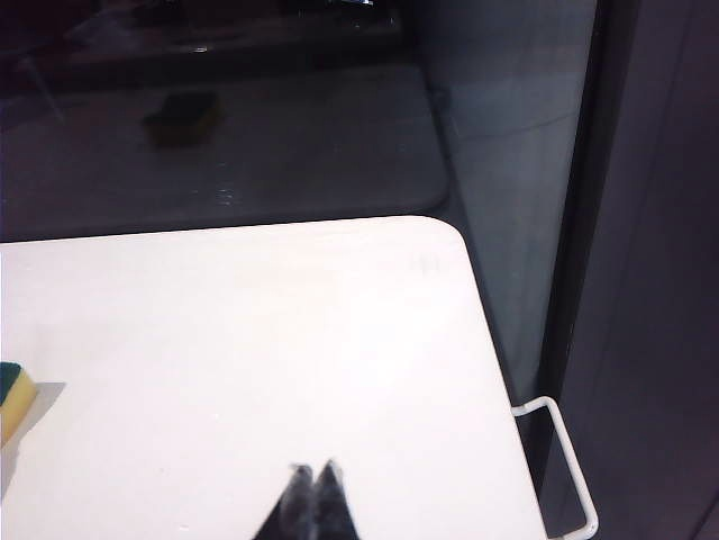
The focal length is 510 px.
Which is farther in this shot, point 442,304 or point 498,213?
point 498,213

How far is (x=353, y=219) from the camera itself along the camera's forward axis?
0.465 m

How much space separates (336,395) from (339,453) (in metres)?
0.039

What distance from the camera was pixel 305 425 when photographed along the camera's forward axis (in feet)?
0.946

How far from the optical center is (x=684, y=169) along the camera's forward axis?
0.388 metres

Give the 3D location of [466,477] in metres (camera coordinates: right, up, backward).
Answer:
(0.050, -0.104, -0.255)

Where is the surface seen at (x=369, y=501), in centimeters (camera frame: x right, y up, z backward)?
(0.1, -11.3, -25.0)

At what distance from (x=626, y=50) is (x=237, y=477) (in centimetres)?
36.8

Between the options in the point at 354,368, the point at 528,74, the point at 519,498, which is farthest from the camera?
the point at 528,74

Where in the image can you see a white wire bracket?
[562, 451]

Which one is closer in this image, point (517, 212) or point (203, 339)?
point (203, 339)

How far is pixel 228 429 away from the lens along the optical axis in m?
0.291

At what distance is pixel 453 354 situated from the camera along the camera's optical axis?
321mm

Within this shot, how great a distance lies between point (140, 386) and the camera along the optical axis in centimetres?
32.2

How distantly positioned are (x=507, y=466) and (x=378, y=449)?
0.218 feet

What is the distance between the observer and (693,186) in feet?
1.295

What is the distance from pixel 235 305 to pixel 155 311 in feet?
0.195

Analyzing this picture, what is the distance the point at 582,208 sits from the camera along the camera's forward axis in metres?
0.451
